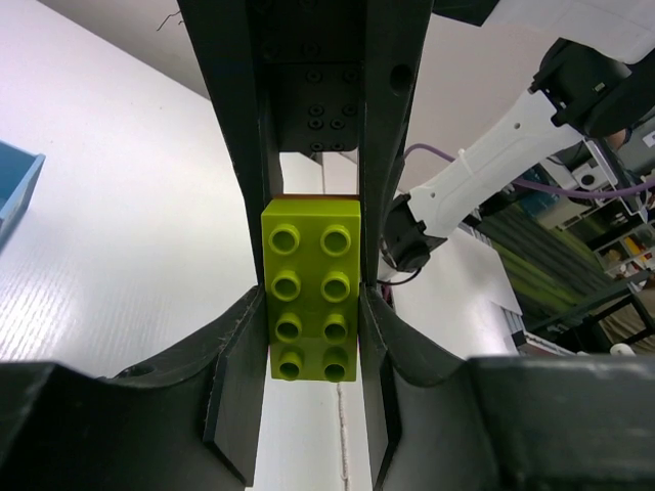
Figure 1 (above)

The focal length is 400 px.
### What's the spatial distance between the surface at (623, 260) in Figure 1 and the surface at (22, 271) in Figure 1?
approximately 5433 mm

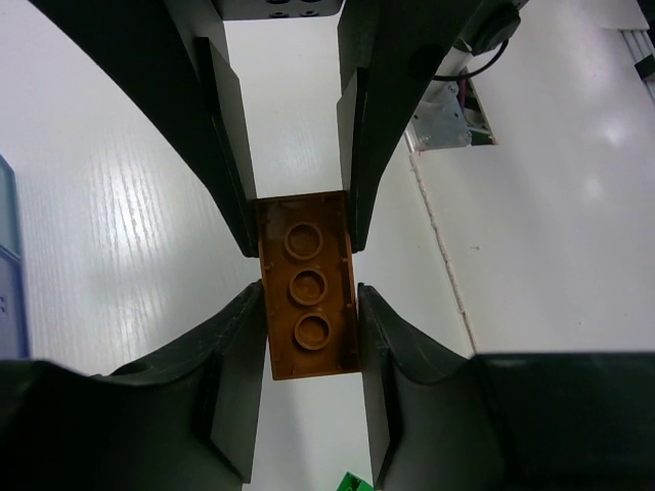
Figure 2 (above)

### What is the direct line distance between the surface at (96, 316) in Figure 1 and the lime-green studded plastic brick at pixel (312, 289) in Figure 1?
approximately 309 mm

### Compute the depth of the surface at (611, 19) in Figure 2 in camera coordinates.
approximately 694 mm

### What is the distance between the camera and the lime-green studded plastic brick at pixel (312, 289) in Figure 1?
approximately 133 mm

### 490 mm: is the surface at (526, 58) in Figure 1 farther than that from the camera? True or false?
true

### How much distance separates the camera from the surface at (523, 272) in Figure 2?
approximately 456 mm

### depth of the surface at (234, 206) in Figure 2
approximately 121 mm

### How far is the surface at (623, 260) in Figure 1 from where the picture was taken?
approximately 4454 mm

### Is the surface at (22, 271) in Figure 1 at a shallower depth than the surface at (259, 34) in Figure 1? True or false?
false

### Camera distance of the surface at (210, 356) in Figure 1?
approximately 83 mm

